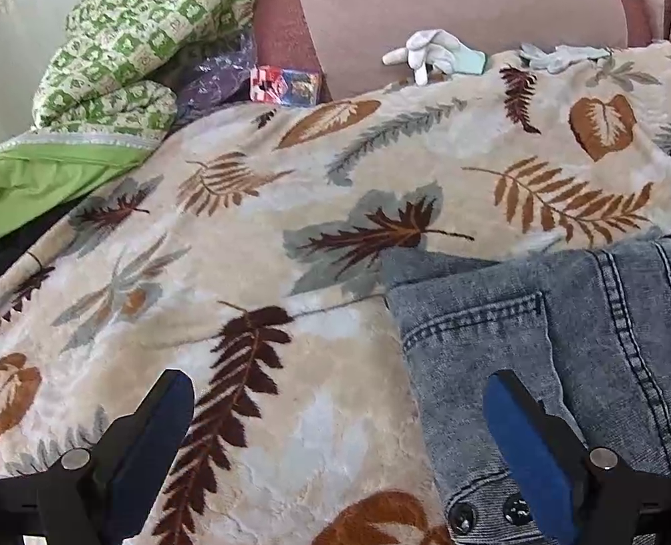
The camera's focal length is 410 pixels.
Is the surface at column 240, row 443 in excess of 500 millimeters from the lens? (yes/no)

No.

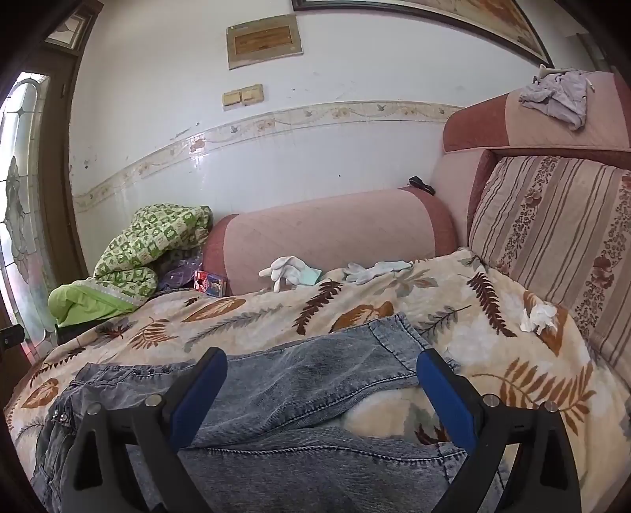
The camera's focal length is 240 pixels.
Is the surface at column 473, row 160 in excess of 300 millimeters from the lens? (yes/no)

Yes.

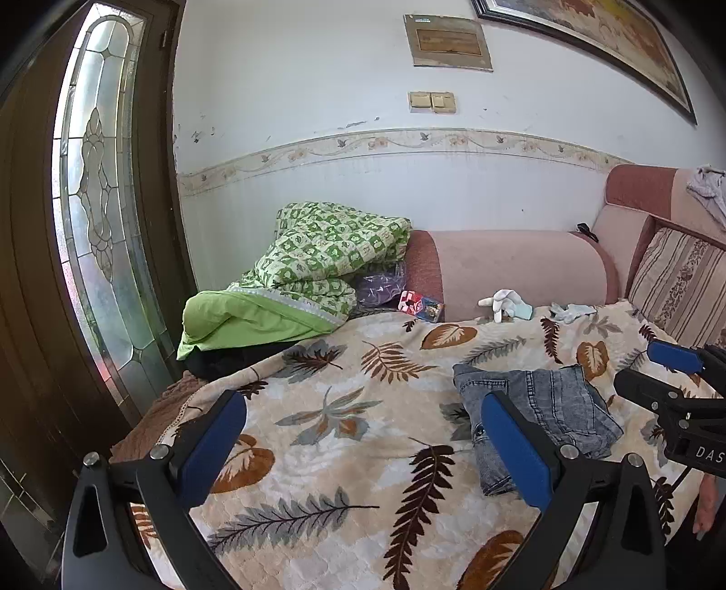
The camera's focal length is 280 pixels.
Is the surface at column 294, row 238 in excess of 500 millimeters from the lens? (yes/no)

Yes.

